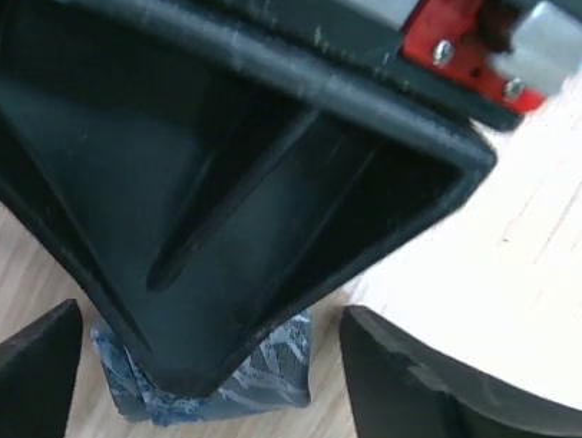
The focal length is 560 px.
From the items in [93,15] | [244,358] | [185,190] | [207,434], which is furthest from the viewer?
[207,434]

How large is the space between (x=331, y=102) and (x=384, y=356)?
0.064 meters

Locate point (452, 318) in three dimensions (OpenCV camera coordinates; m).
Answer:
(0.043, 0.027, 0.158)

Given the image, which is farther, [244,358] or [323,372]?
[323,372]

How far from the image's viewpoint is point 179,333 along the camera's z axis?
0.334ft

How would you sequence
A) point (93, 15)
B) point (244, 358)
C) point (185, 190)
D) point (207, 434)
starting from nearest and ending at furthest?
point (93, 15) < point (185, 190) < point (244, 358) < point (207, 434)

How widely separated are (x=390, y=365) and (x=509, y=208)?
0.236 feet

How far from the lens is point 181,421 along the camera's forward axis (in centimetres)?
12.6

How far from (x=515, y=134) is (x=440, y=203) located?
0.094 m

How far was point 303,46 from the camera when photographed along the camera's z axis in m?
0.056

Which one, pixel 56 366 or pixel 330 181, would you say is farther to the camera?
pixel 56 366

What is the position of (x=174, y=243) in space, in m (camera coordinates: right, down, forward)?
(-0.018, 0.004, 0.087)

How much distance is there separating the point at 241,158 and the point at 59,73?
0.082 feet

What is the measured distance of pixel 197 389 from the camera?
0.113 meters

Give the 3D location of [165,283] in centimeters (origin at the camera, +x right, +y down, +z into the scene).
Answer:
(-2.1, 1.1, 9.2)

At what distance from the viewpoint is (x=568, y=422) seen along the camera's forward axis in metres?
0.071

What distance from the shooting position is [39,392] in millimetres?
103

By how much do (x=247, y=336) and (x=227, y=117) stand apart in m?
0.046

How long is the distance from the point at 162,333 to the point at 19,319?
0.222 ft

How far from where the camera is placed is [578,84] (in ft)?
0.517

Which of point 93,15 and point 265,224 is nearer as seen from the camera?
point 93,15

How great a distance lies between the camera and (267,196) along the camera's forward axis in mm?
86

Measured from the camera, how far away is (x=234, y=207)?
77 millimetres
